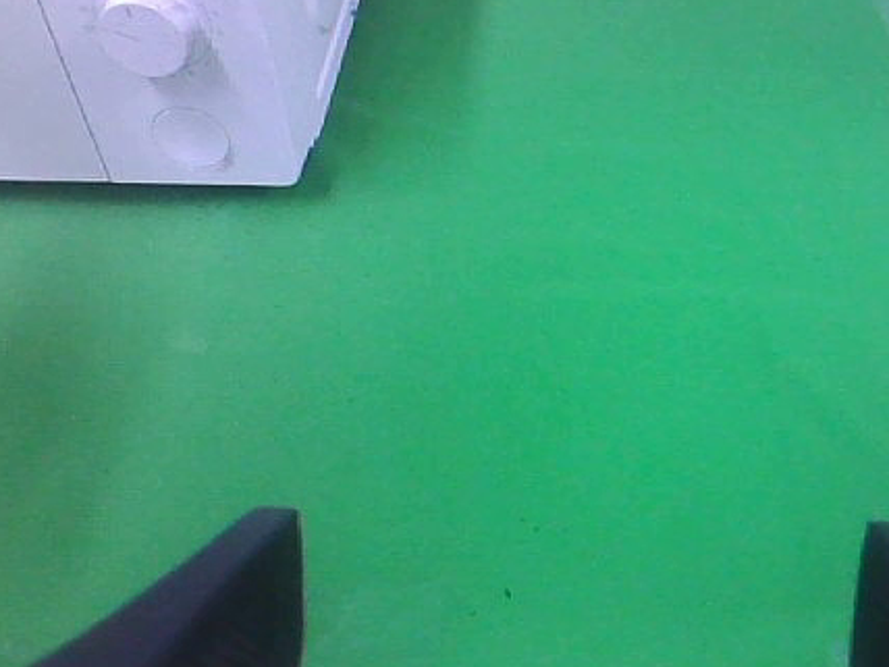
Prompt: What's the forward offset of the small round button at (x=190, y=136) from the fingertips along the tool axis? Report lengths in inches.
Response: 15.3

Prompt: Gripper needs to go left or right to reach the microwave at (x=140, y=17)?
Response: left

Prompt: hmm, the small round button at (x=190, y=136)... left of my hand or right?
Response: left

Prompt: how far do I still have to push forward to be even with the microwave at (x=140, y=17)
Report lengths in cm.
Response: 34.6

